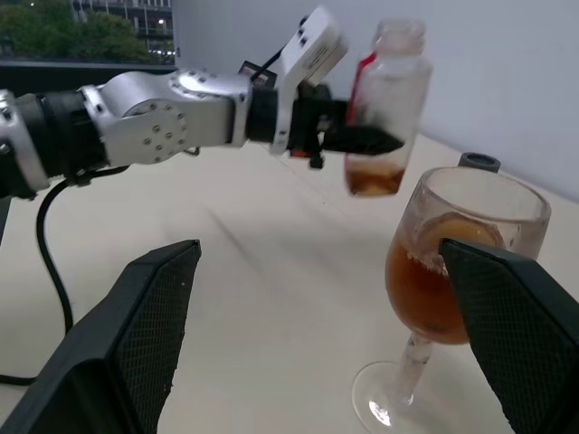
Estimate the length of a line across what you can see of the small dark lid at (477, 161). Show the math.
Real span ≈ 6.6 cm
Edges: (461, 158), (500, 165)
Span in pixels = √((500 - 461)² + (165 - 158)²) = 40 px
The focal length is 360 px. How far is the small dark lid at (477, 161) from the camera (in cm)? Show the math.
Depth = focal length × real span / span in pixels = 360 × 6.6 / 40 = 59.4 cm
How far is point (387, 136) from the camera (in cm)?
31.5
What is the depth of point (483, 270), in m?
0.084
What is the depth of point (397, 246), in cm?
21.4
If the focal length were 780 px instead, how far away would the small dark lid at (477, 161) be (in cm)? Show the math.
Depth = focal length × real span / span in pixels = 780 × 6.6 / 40 = 128.7 cm
